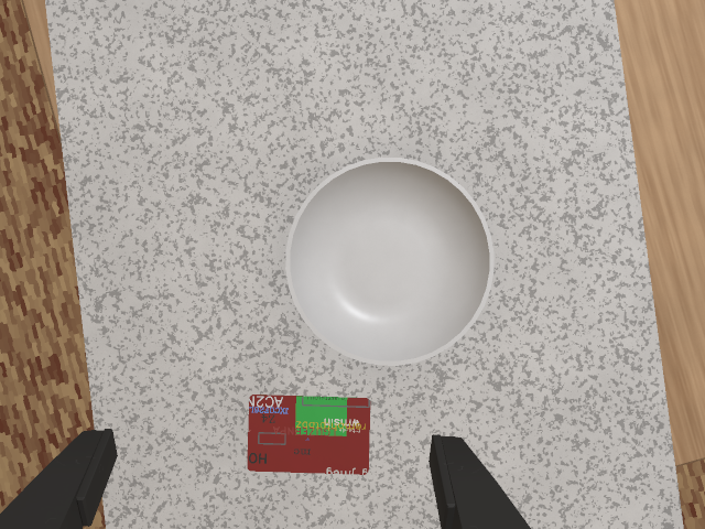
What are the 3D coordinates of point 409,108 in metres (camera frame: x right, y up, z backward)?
(0.040, 0.111, -0.465)

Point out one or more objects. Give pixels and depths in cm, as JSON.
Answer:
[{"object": "bowl", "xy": [389, 261], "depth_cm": 45.8}, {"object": "card", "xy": [308, 434], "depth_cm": 45.6}]

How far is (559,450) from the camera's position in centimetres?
46.6

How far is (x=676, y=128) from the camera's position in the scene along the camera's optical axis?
47.5 cm

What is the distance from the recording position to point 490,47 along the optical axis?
46.9cm

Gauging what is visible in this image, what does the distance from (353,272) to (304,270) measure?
0.036 metres

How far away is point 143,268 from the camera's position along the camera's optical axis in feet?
1.487

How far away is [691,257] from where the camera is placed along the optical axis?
473mm

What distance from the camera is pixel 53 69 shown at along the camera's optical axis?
0.452 meters

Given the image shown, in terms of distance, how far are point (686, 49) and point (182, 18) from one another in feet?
1.185

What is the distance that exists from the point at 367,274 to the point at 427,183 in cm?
7.6

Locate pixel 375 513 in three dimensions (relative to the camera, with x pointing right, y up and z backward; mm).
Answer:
(16, -175, -458)

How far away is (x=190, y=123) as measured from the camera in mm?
457

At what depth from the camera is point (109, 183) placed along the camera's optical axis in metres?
0.453

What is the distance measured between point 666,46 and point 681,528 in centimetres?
34.1
